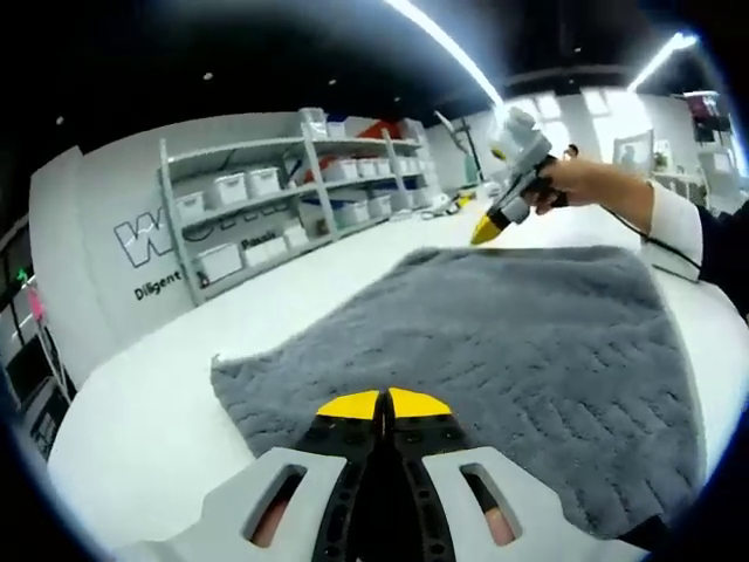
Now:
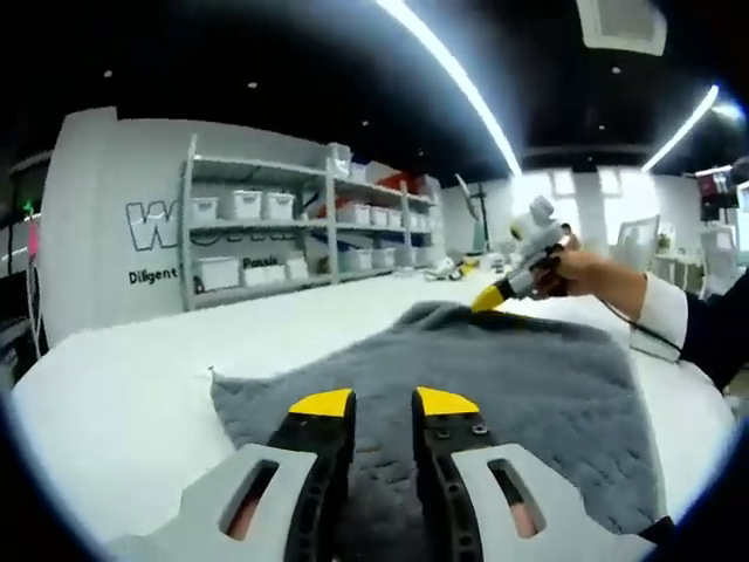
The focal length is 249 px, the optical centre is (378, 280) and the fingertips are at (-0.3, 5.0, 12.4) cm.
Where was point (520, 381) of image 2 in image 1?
[531, 310]
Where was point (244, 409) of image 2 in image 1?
[245, 390]
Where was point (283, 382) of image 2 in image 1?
[282, 352]
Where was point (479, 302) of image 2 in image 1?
[476, 235]
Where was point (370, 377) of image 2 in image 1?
[368, 331]
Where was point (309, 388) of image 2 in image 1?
[308, 355]
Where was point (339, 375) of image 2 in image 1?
[339, 335]
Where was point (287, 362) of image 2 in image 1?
[286, 330]
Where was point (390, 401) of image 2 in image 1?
[391, 352]
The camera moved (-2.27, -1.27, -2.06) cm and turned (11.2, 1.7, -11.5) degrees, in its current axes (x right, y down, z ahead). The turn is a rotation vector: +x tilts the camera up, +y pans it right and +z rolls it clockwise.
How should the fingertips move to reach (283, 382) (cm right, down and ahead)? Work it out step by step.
In image 1: (282, 352)
Lens distortion: large, but it has little effect on this depth
Without the rotation = (282, 352) rotated by (-11.2, -1.7, 11.5) degrees = (247, 386)
Parallax in x = 247 − 283 = -36 px
Pixels from centre = 247 − 378 = -131 px
Depth = (focal length × move right − pixels from centre × move ahead) ÷ parallax = (249 × (-2.27) − (-131) × (-2.06)) ÷ (-36) = (-565.23 − 269.86) ÷ (-36) = -835.09 ÷ (-36) = 23.2 cm
Right of the camera ≈ -10.0 cm
Down from the camera ≈ 10.7 cm
Offset = (right, down, depth) − fingertips = (-10.0, 10.7, 23.2) − (-0.3, 5.0, 12.4) = (-9.7, 5.7, 10.8) cm
Between the fingers? no
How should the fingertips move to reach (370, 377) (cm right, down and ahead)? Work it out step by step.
In image 1: (368, 331)
Lens distortion: small
Without the rotation = (368, 331) rotated by (-11.2, -1.7, 11.5) degrees = (344, 380)
Parallax in x = 344 − 370 = -26 px
Pixels from centre = 344 − 378 = -34 px
Depth = (focal length × move right − pixels from centre × move ahead) ÷ parallax = (249 × (-2.27) − (-34) × (-2.06)) ÷ (-26) = (-565.23 − 70.04) ÷ (-26) = -635.27 ÷ (-26) = 24.4 cm
Right of the camera ≈ -0.9 cm
Down from the camera ≈ 10.0 cm
Offset = (right, down, depth) − fingertips = (-0.9, 10.0, 24.4) − (-0.3, 5.0, 12.4) = (-0.6, 5.0, 12.0) cm
Between the fingers? no
